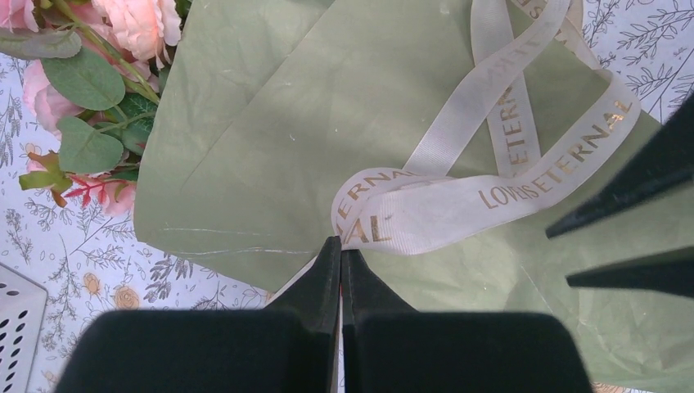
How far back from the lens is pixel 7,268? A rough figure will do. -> 0.35 metres
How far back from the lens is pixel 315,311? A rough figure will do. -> 0.08 metres
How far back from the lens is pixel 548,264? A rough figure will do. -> 0.20 metres
